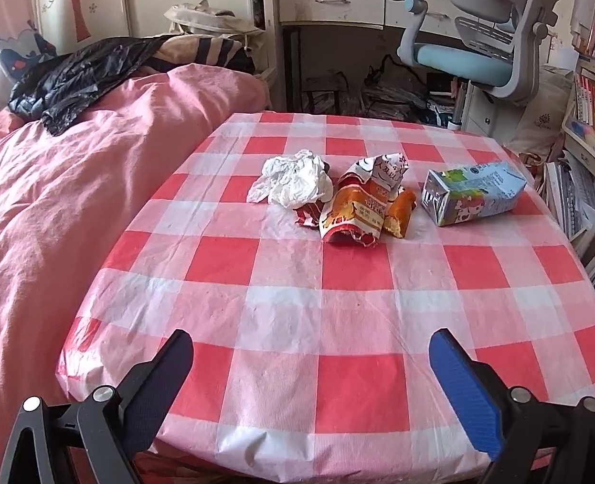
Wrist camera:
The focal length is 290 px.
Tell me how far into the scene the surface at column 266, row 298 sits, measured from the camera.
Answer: 21.6 cm
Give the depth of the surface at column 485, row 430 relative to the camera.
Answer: 5.7 cm
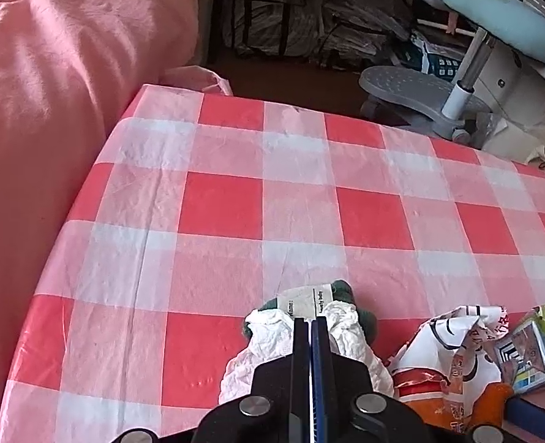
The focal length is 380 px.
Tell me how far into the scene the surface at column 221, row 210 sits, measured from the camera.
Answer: 25.7 cm
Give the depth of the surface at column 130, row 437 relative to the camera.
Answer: 6.5 cm
